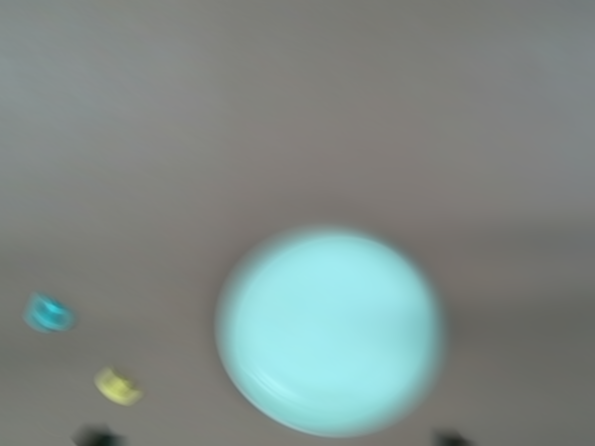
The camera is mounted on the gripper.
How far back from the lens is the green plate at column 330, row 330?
51.6 cm.
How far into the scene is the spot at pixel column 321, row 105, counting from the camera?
48.7 cm.
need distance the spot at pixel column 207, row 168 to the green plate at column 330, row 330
19.1 cm.
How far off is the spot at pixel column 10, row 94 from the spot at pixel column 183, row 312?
24.9 cm.
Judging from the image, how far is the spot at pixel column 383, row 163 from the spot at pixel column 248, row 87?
13.7 cm.
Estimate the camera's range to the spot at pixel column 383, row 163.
49.3 cm.
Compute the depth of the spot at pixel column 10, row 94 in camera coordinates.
49.6 cm.
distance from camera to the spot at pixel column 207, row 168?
50.0 cm.
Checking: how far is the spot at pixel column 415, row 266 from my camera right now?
50.7 cm.
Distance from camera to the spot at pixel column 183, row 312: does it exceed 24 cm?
Yes.
